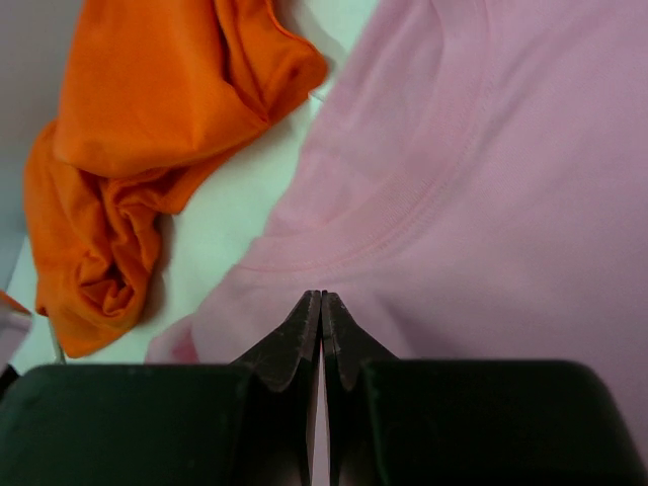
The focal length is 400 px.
distance from camera to point (145,347): 30.2 cm
point (543,126) depth estimate: 13.1 cm
depth at point (186,287): 27.0 cm
point (598,219) depth value: 12.1 cm
viewer distance to point (168,149): 21.5 cm
camera-to-point (306,75) distance: 19.2 cm
d(point (306,75), point (168,149)): 8.4 cm
